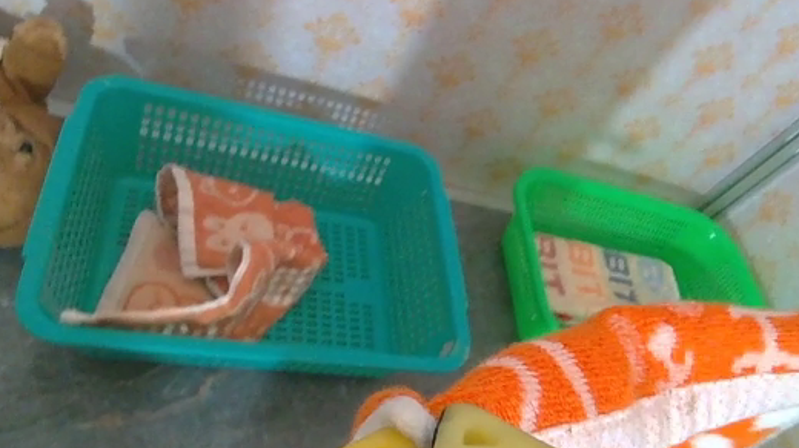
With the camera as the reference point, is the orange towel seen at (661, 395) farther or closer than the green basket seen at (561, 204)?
Closer.
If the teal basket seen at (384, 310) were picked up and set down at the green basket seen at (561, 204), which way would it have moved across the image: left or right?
Right.
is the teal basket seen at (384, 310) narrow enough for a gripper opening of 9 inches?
No.
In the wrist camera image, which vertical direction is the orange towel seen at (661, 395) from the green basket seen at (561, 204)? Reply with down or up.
Down.
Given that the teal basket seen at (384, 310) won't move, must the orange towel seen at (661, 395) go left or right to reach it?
Left.
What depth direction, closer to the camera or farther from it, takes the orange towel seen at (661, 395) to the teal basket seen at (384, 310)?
Farther.
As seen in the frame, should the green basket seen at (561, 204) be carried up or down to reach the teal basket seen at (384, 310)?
Down.
